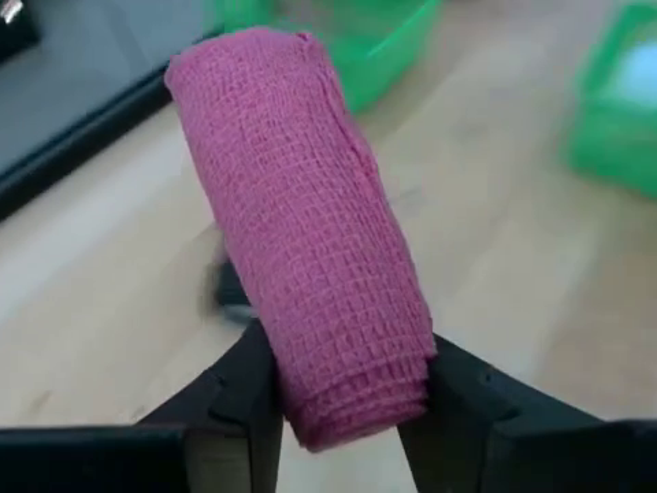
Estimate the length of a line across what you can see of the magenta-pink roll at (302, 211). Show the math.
Real size ≈ 9.0 cm
Opposite edges: (237, 33), (383, 429)
Apparent size = √((383 - 237)² + (429 - 33)²) = 422 px
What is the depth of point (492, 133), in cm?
30.1
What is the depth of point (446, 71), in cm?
34.3
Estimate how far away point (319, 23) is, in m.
0.348
